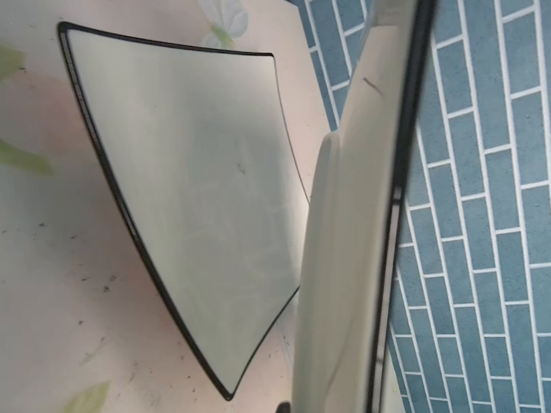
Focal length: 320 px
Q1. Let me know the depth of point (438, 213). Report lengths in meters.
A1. 0.507 meters

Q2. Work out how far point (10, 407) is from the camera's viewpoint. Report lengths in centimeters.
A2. 14.1 centimeters

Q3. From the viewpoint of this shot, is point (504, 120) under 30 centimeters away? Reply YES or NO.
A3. NO

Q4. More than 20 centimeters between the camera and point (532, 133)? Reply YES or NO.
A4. YES

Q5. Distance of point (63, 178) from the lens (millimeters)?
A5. 178 millimeters

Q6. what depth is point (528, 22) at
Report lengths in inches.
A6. 15.3 inches

